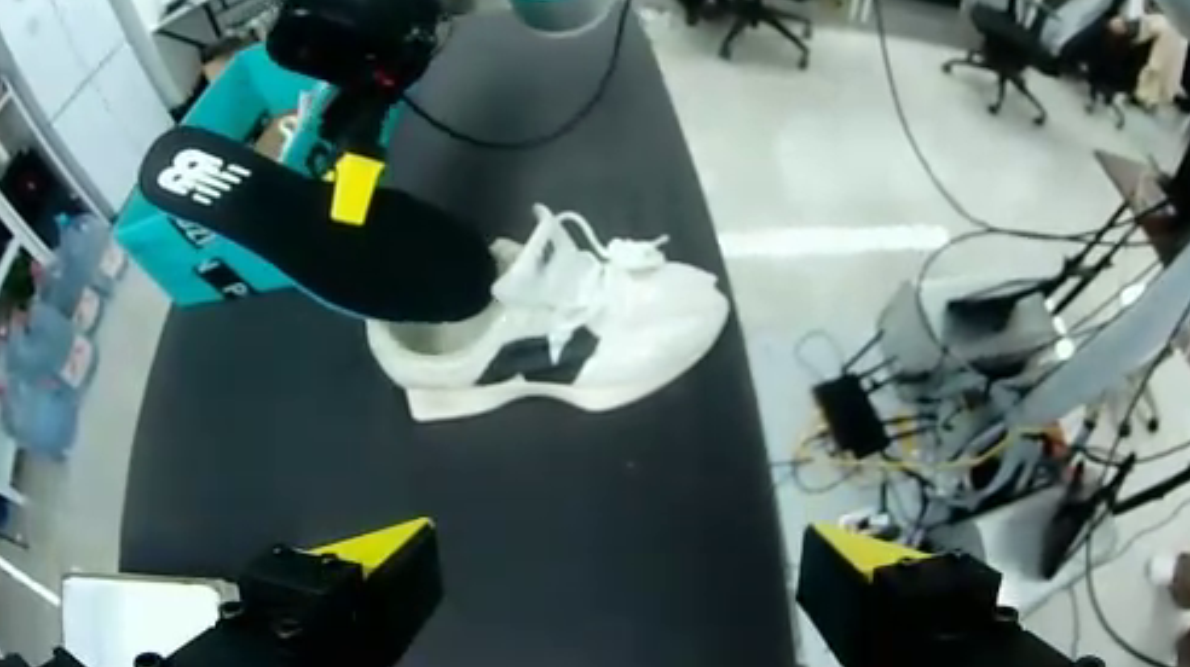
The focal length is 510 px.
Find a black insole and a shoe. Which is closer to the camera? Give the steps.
Black insole: pixel (397, 267), depth ≈ 29.6 cm
Shoe: pixel (591, 327), depth ≈ 37.9 cm
Compare the depths: 29.6 < 37.9
Answer: black insole
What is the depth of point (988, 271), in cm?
144.6
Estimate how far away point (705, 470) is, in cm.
39.3
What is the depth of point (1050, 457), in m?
0.85
